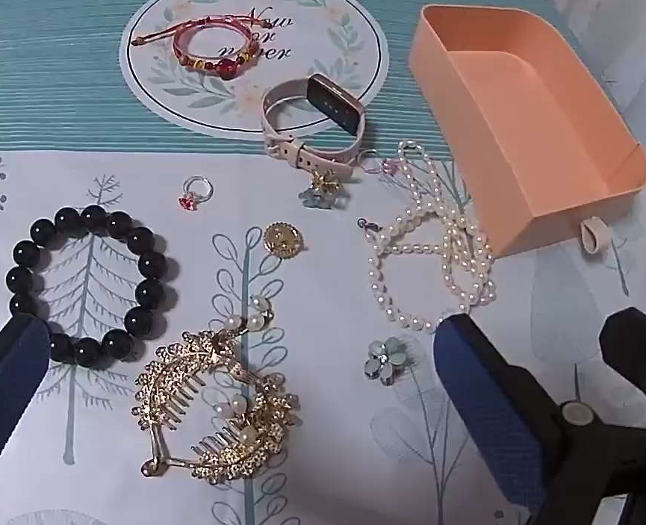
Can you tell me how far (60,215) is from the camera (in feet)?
0.719

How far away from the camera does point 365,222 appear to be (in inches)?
10.27

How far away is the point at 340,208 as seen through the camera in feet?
0.866

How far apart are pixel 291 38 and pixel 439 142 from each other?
13.8 centimetres

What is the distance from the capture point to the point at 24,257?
0.209 metres

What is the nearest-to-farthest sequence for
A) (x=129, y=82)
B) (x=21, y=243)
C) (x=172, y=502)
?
(x=172, y=502) → (x=21, y=243) → (x=129, y=82)

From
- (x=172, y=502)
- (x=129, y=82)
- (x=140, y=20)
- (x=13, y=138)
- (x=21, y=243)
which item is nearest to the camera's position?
(x=172, y=502)

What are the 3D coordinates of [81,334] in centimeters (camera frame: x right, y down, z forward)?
(-12.0, 4.1, 21.1)

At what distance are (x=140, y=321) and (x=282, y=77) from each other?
193 mm

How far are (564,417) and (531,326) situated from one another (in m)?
0.189

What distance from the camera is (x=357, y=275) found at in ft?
0.815

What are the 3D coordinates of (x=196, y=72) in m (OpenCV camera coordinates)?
(-0.087, -0.132, 0.293)

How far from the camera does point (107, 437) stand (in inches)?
7.62

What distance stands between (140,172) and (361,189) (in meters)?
0.132

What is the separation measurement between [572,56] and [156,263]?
0.334 metres

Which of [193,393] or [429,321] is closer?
[193,393]

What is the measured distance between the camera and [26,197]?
233 millimetres

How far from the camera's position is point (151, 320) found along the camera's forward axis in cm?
21.2

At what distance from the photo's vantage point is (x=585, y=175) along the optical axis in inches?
12.00

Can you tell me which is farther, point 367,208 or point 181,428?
point 367,208

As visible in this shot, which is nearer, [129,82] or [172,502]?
[172,502]

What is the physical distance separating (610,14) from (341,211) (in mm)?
526

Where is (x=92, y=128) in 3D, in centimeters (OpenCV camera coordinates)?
(-14.8, -8.4, 26.0)
